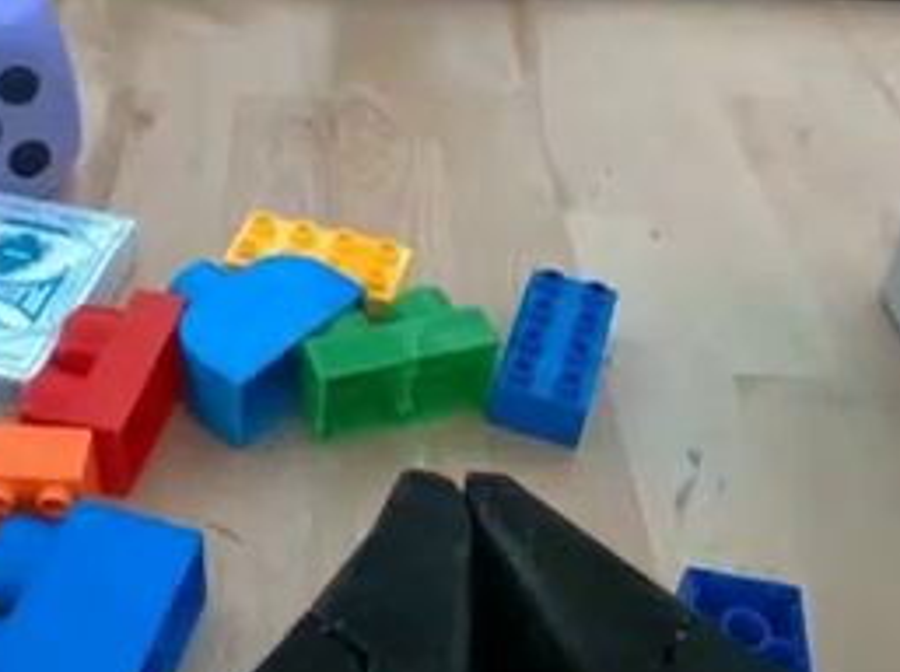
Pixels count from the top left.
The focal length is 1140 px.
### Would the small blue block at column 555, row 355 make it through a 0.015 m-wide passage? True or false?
false

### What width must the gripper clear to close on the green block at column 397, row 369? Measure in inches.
1.5 in

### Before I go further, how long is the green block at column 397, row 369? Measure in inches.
2.6 in

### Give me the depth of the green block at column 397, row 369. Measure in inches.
14.4 in

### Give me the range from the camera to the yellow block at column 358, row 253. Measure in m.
0.413 m

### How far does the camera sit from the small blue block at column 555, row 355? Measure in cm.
38.2 cm

